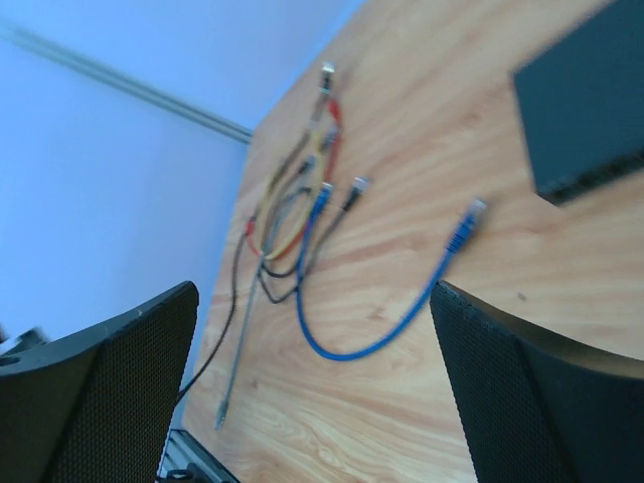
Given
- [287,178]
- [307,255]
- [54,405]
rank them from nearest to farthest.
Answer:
[54,405] → [307,255] → [287,178]

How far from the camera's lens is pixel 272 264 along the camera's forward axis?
60.7 centimetres

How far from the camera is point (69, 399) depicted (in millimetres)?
73

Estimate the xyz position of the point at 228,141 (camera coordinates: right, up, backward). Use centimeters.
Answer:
(-23.2, 25.8, -102.0)

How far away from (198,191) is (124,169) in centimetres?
17.1

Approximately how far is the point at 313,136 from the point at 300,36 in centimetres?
23.7

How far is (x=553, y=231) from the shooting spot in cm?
22.6

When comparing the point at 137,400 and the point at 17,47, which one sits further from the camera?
the point at 17,47

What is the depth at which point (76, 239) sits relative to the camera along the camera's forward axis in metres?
0.803

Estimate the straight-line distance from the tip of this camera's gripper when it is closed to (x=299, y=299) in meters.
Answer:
0.338

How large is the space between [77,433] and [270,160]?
746mm

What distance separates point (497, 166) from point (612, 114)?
0.088 m

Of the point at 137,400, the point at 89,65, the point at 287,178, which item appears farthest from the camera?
the point at 89,65

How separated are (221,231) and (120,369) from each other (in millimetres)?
890

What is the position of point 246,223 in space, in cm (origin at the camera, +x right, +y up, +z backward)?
(-14.7, 3.3, -80.3)

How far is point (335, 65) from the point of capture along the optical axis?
61.8 centimetres

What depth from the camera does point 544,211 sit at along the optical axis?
23.4 cm

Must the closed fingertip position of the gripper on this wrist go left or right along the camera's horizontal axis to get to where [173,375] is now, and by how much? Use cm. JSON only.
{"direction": "left", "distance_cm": 4.5}

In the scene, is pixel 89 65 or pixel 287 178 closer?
pixel 287 178

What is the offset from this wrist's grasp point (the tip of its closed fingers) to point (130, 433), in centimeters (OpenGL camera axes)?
(-4.6, -2.8, 5.2)

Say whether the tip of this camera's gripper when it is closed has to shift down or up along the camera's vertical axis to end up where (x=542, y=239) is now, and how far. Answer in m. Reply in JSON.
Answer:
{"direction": "up", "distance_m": 0.020}

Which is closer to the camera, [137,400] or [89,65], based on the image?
[137,400]

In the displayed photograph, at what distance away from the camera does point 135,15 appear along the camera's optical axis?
720 millimetres

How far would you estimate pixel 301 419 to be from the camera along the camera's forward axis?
403 millimetres

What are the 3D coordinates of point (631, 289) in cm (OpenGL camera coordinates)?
(15.0, -2.4, -18.4)

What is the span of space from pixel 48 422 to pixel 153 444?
0.050 meters

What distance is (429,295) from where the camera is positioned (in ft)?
0.980
